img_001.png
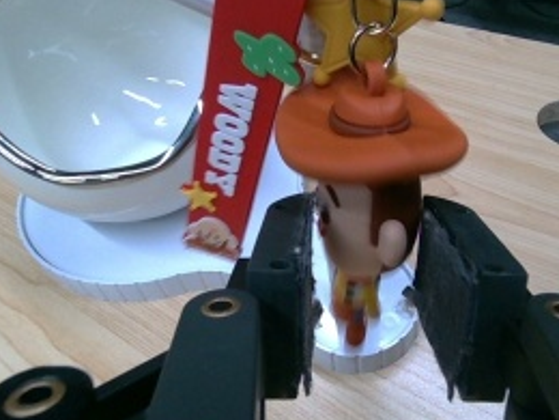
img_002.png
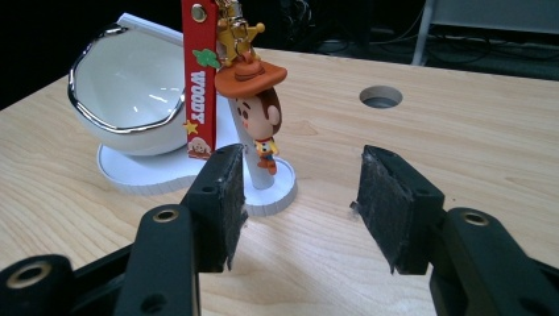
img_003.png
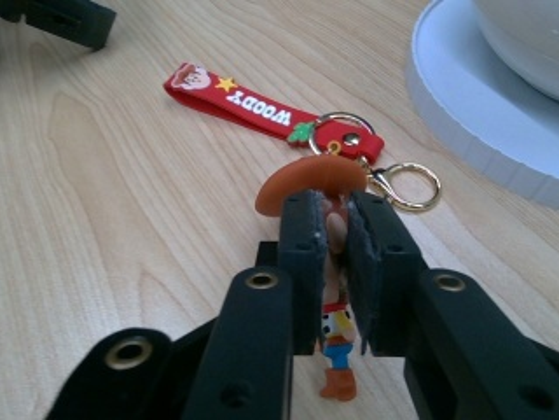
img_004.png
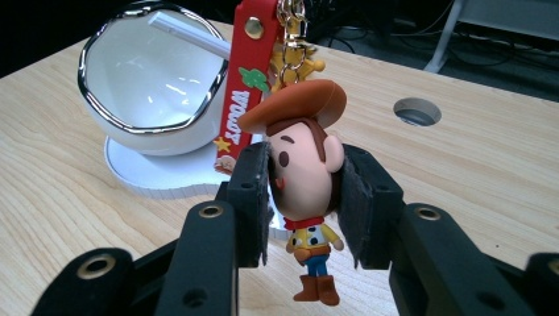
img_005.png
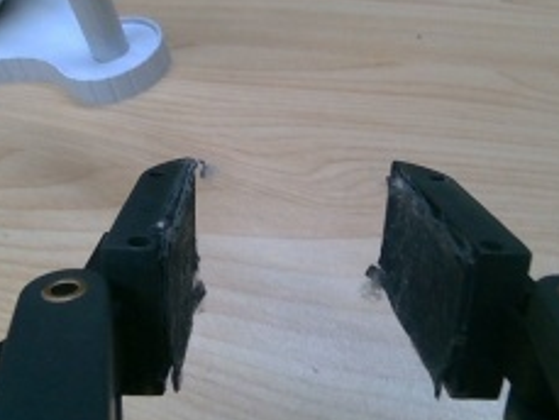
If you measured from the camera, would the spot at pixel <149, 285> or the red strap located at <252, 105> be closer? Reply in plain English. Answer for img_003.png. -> Looking at the spot at pixel <149, 285> and the red strap located at <252, 105>, what sits nearer the lens is the spot at pixel <149, 285>.
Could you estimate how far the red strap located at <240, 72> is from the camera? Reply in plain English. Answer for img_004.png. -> The distance between the lens and the red strap located at <240, 72> is 10.7 cm.
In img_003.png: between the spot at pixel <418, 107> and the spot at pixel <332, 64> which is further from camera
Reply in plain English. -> Between the spot at pixel <332, 64> and the spot at pixel <418, 107>, the one that lies farther from the camera is the spot at pixel <332, 64>.
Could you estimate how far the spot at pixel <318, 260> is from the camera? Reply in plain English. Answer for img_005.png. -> The range from the camera to the spot at pixel <318, 260> is 19.2 cm.
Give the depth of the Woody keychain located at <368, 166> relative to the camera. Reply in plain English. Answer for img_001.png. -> Looking through the camera, the Woody keychain located at <368, 166> is about 8.4 cm away.
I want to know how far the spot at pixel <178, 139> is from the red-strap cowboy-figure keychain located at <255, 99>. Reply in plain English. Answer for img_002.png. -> The distance from the spot at pixel <178, 139> to the red-strap cowboy-figure keychain located at <255, 99> is 14.3 cm.
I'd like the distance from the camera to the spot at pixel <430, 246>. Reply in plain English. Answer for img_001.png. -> The distance from the camera to the spot at pixel <430, 246> is 9.2 cm.
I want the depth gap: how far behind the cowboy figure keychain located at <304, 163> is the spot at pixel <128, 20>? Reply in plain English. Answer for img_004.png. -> Relative to the camera, the spot at pixel <128, 20> is deeper than the cowboy figure keychain located at <304, 163> by 14.0 cm.
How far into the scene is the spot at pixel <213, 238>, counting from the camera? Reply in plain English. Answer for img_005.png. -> The picture puts the spot at pixel <213, 238> at a depth of 20.3 cm.
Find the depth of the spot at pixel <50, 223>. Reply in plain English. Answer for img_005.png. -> From the look of it, the spot at pixel <50, 223> is 21.8 cm from the camera.
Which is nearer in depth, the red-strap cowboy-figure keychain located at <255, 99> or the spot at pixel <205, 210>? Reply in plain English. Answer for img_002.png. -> Between the red-strap cowboy-figure keychain located at <255, 99> and the spot at pixel <205, 210>, the one more in the foreground is the spot at pixel <205, 210>.
